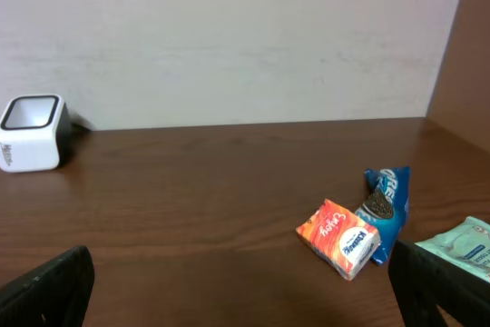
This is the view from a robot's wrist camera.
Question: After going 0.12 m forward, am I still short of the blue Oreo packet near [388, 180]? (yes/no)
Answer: Yes

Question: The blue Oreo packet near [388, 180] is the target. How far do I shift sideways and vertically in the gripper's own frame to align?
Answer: To line the gripper up with the blue Oreo packet near [388, 180] in its own frame, it should move 0.197 m right and 0.108 m down.

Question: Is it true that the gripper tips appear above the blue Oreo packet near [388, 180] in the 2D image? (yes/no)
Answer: No.

